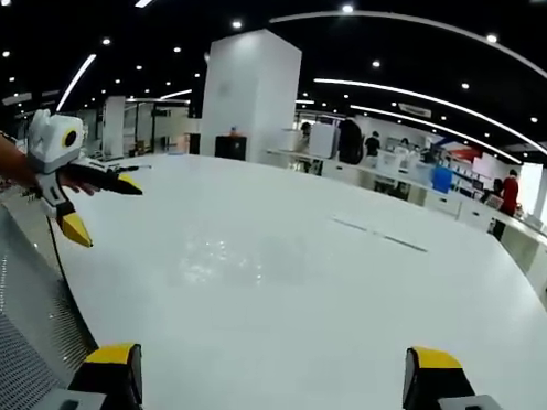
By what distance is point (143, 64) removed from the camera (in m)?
3.807

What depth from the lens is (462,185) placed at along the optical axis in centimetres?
389.2

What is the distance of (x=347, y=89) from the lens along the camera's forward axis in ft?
16.459

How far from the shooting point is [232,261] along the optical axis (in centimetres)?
36.3

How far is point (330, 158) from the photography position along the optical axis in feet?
8.262

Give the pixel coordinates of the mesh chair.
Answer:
(6, 330)

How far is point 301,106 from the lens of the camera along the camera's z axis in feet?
18.253

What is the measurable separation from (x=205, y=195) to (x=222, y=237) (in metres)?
0.299

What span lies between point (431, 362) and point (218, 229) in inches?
17.64

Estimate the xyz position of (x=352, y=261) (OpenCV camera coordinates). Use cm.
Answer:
(14.7, 10.3, 40.7)

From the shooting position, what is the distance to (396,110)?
194.17 inches

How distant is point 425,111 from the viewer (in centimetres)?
456.4

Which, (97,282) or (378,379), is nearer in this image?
(378,379)

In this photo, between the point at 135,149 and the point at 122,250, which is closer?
the point at 122,250

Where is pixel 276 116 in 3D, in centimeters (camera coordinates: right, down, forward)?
(3.8, -119.1, 296.9)

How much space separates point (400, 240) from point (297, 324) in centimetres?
42.8

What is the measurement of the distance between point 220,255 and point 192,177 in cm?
64.1

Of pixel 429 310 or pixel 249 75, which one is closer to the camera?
pixel 429 310

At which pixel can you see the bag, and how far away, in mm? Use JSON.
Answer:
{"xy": [211, 249], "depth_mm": 390}
